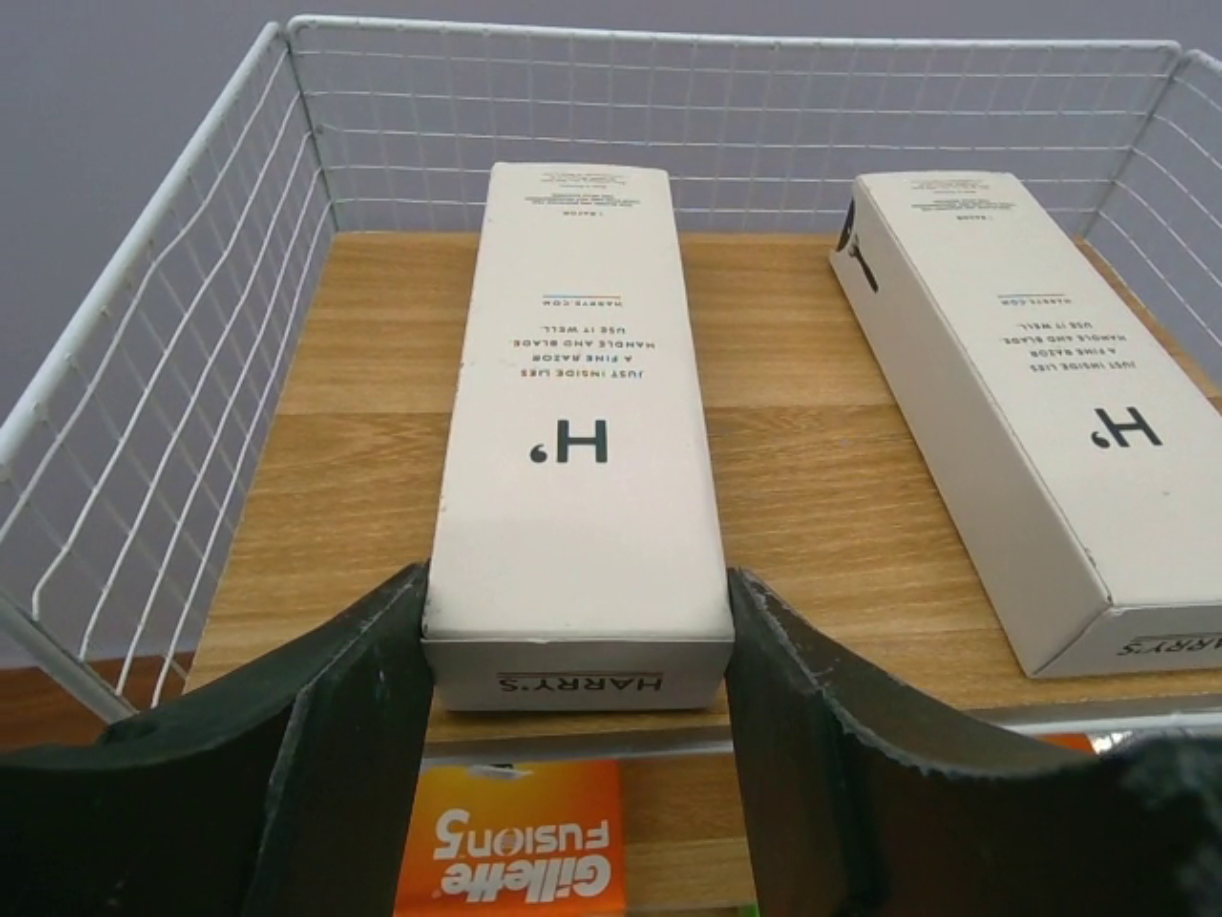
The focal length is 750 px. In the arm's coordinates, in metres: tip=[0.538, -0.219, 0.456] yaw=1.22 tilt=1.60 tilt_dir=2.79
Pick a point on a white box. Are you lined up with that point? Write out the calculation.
White box: at (1072, 447)
Going straight down, the gripper lands at: (582, 587)
Offset right in the image: about 0.108 m
Offset up in the image: about 0.030 m
Image right, in the arm's axes = (cos(yaw), sin(yaw)) = (cos(1.22), sin(1.22)) = (0.344, 0.939)
Image up, in the arm's axes = (-sin(yaw), cos(yaw)) = (-0.939, 0.344)
Move = offset right * image right + offset up * image up = 0.108 * (0.344, 0.939) + 0.030 * (-0.939, 0.344) = (0.009, 0.112) m
New position = tip + move = (0.538, -0.219) + (0.009, 0.112) = (0.547, -0.107) m
Distance to move = sqrt(0.009^2 + 0.112^2) = 0.112 m
Lined up (within 0.02 m)? 0.112 >= 0.02, so no
